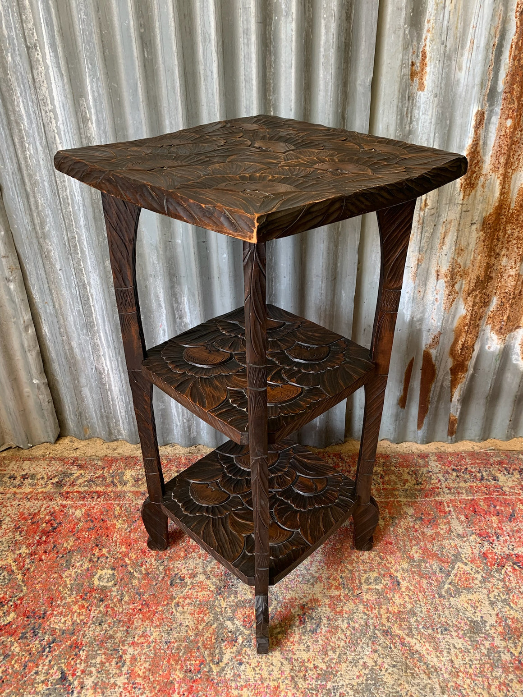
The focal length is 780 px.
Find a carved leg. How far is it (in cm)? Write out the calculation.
Pixel: (257, 426)
Endpoints: (254, 245), (263, 652)
Apparent span = sqrt((263 - 254)^2 + (652 - 245)^2) = 407 px
Real span: about 54.8 cm
Distance = focal length * real span / apparent span = 780 * 54.8 / 407 = 105.0 cm
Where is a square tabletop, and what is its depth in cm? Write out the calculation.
Pixel: (261, 173)
Endpoints: (54, 165), (461, 173)
Apparent span = sqrt((461 - 54)^2 + (173 - 165)^2) = 407 px
Real span: about 53.7 cm
Distance = focal length * real span / apparent span = 780 * 53.7 / 407 = 102.9 cm
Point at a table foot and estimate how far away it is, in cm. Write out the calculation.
Pixel: (261, 624)
Endpoints: (261, 595), (262, 653)
Apparent span = sqrt((262 - 261)^2 + (653 - 595)^2) = 58 px
Real span: about 9.2 cm
Distance = focal length * real span / apparent span = 780 * 9.2 / 58 = 123.7 cm
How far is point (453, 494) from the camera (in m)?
1.55
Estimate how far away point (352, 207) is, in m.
0.95
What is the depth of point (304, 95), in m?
1.36
